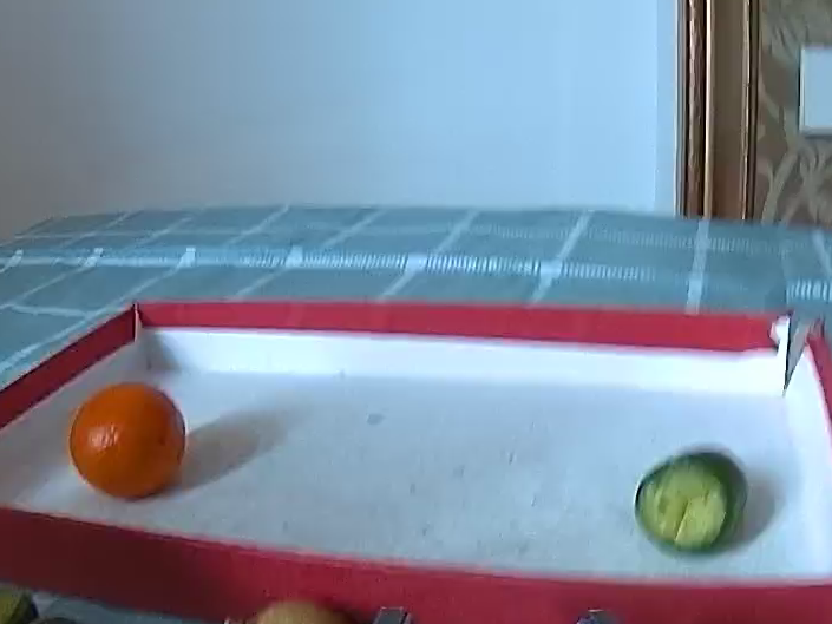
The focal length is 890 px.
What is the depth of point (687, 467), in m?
0.262
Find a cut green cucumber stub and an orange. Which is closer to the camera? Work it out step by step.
Cut green cucumber stub: pixel (689, 505), depth ~ 25.9 cm
Orange: pixel (125, 435), depth ~ 28.9 cm
Comparison: 25.9 < 28.9
Answer: cut green cucumber stub
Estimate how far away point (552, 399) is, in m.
0.364
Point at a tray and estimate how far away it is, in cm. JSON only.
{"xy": [446, 461], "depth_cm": 32.4}
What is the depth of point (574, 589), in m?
0.208
